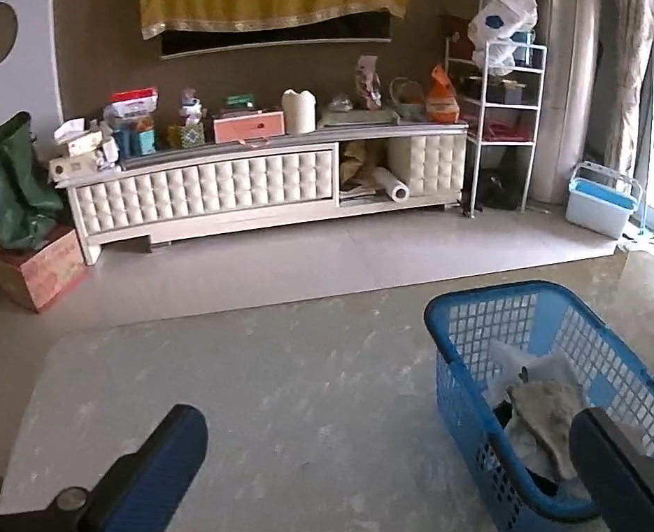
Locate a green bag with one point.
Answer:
[5,183]

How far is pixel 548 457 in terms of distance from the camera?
0.293 m

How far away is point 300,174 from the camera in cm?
164.9

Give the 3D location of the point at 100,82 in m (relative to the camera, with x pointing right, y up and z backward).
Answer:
(-1.015, 0.794, -1.564)

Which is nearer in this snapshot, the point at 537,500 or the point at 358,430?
the point at 537,500

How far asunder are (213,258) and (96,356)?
107.4cm

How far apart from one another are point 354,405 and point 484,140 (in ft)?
4.997

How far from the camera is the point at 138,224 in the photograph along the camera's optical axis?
157.7cm

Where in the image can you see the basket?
(462, 338)

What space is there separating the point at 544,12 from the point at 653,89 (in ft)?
2.164

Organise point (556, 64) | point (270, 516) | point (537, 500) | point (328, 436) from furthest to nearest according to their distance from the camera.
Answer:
point (556, 64) > point (328, 436) > point (270, 516) > point (537, 500)

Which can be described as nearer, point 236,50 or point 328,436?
point 328,436

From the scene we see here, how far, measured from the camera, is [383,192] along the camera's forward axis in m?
1.832

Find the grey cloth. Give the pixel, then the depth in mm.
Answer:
(542, 414), 316 mm

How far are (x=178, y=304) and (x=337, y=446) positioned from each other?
3.529ft

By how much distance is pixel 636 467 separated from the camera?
0.208 ft

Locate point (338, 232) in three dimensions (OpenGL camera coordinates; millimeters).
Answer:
(45, 138, -1738)

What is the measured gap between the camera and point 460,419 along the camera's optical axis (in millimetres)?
362

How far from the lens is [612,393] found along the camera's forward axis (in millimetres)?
333

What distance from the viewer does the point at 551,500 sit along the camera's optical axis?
217mm
